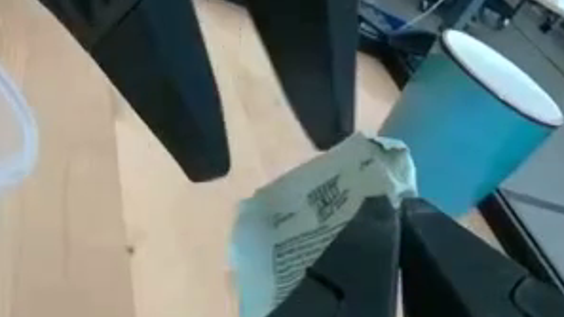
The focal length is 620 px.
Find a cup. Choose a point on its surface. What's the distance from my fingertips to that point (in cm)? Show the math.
Where the fingertips would meet: at (392, 220), depth: about 10.9 cm
Cup: at (475, 114), depth: about 36.6 cm
Ahead = object depth - fingertip depth = 36.6 - 10.9 = 25.7 cm
Right of the fingertips: about 7.4 cm
Down from the fingertips: about -1.9 cm
Straight-line distance = sqrt(ahead^2 + right^2 + down^2) = sqrt(25.7^2 + 7.4^2 + (-1.9)^2) = 26.8 cm
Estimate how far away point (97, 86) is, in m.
0.349
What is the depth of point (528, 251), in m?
0.458
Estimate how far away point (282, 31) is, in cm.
15.0
